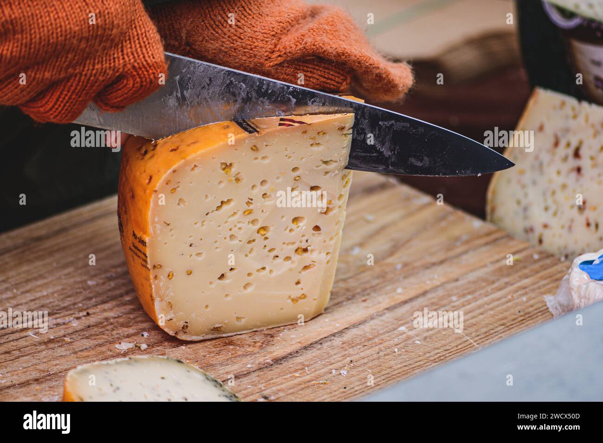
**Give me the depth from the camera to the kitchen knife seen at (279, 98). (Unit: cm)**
Around 52.5cm.

